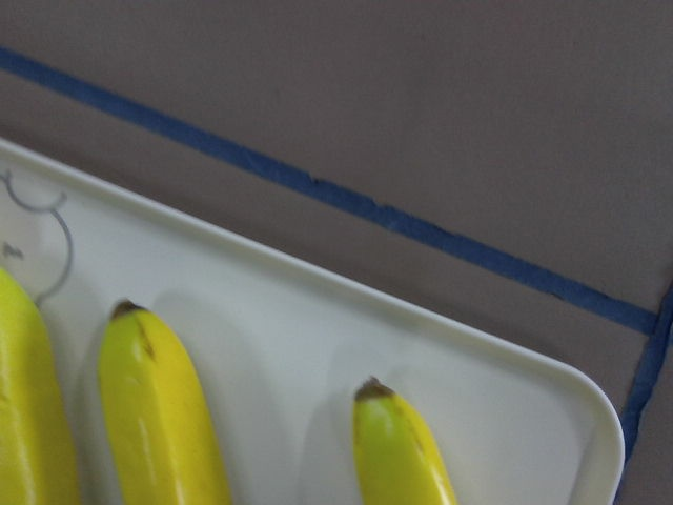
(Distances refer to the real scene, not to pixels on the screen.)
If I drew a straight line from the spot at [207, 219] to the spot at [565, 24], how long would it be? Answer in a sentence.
It's about 18.4 centimeters.
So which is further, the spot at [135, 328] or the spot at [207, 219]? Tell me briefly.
The spot at [207, 219].
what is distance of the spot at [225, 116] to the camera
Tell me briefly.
Roughly 22.5 centimeters from the viewpoint.
